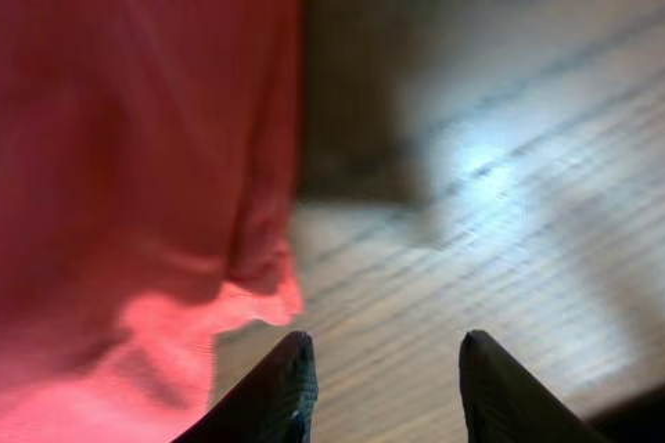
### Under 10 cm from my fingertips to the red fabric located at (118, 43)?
Yes.

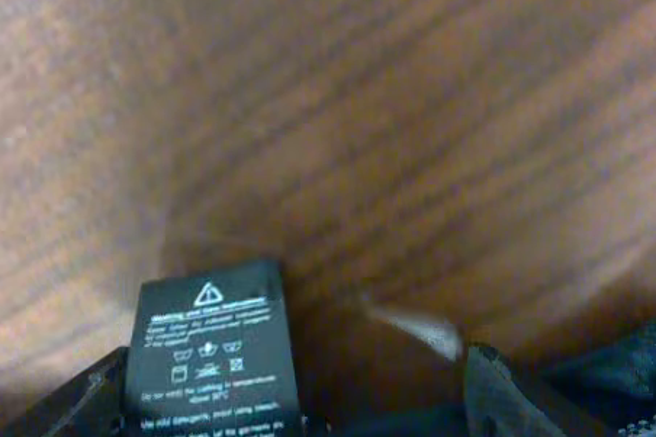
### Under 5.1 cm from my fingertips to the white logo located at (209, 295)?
Yes.

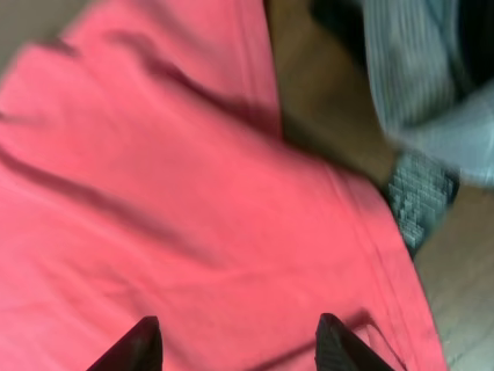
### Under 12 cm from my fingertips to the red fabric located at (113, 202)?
No.

